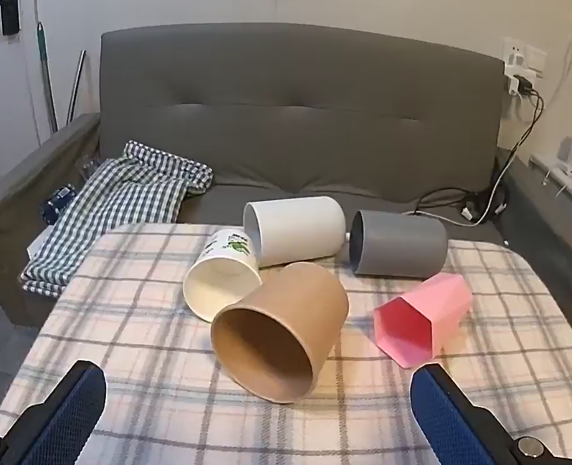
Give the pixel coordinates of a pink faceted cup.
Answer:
[421,318]

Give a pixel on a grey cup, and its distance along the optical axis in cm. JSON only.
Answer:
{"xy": [399, 244], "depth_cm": 38.8}

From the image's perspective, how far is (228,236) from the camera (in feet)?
1.220

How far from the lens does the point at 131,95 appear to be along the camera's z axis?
0.964 m

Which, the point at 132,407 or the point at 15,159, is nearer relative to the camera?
the point at 132,407

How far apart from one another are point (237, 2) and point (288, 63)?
24.9cm

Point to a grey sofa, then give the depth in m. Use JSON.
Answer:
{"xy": [303, 112], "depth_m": 0.962}

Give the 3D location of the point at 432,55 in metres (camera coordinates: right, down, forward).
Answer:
(0.389, -0.464, 0.878)

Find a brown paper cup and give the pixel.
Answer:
(281, 330)

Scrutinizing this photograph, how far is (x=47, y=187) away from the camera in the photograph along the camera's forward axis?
828 mm

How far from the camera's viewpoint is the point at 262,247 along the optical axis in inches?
15.07

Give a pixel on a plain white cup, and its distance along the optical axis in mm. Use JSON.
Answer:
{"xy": [296, 221], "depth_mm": 399}

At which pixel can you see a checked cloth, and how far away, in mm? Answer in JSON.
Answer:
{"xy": [122, 199], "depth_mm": 818}

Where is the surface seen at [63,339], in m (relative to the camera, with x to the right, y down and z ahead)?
(-0.207, 0.098, 0.304)

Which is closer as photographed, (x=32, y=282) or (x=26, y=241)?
(x=32, y=282)

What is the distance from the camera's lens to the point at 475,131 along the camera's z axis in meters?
0.945

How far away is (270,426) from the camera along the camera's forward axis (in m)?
0.258

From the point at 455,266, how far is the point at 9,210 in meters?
0.862

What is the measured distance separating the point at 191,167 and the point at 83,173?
312mm

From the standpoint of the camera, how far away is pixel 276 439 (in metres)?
0.249

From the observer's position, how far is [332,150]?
39.11 inches

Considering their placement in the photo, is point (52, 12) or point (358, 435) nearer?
point (358, 435)

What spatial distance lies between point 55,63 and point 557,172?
1628 millimetres
